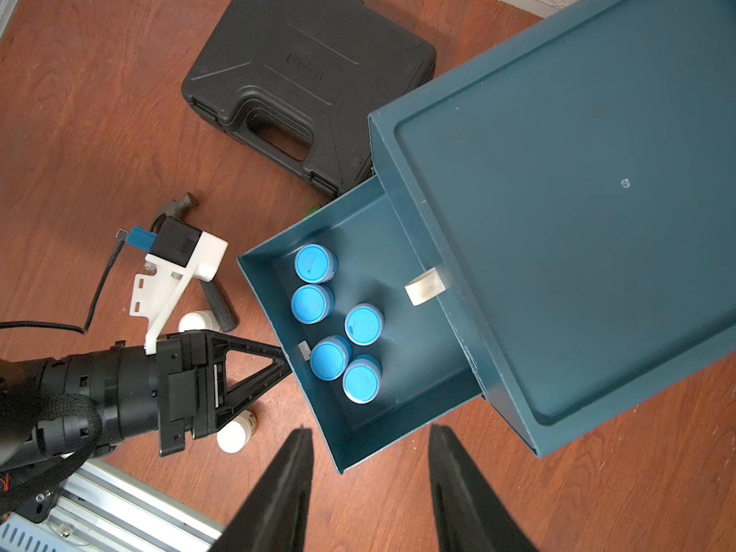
which of the point at (252, 189) and the point at (570, 195) does the camera see from farther away
Return JSON.
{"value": "point at (252, 189)"}
Of the point at (709, 66) and the point at (33, 293), which lies nearer to the camera? Return JSON.
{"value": "point at (709, 66)"}
Can you estimate how far the point at (656, 206) is from the point at (645, 143) (millimeters)? Return JSON.
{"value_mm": 32}
For this image, determine the depth of the point at (645, 143). Answer in millimeters. Return JSON.
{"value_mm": 158}
I want to know how far the point at (540, 111) is from the camera. Answer in millimeters. Return JSON.
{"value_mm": 161}
What is the distance between the camera and the point at (656, 206) (millimeters)? Return JSON.
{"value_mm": 156}
